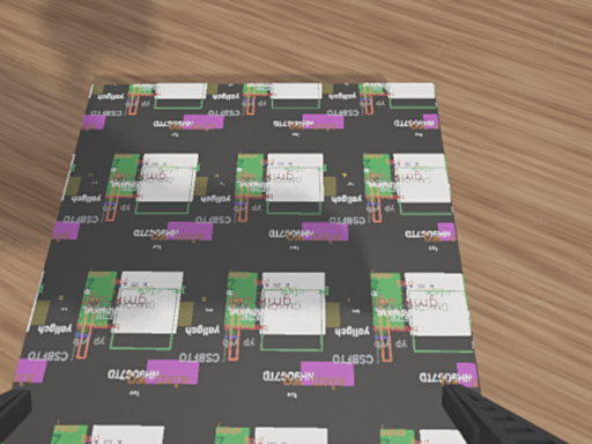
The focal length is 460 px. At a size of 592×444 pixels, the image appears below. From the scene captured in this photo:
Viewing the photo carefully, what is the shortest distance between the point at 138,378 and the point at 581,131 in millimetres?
241

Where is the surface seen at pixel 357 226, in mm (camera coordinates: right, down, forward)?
(24, 2, 179)

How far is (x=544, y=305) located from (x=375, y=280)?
0.279 feet

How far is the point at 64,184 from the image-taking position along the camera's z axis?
0.229 metres

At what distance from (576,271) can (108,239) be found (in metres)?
0.202

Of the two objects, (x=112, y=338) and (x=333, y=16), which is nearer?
(x=112, y=338)

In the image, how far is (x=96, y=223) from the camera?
7.13 inches

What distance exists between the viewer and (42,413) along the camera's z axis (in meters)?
0.151

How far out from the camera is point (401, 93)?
0.207 metres

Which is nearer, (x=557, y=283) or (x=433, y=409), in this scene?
(x=433, y=409)

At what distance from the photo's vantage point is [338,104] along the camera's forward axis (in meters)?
0.205

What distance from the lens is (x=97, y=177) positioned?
7.50 inches

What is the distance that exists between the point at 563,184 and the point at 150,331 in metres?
0.202

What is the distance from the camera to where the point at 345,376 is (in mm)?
155

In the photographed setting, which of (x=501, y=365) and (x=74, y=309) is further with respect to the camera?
(x=501, y=365)

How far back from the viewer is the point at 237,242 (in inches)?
6.96

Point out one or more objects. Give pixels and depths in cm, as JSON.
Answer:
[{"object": "book", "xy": [251, 272], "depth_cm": 17.1}]

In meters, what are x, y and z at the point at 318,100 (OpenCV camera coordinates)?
(0.010, -0.055, 0.206)
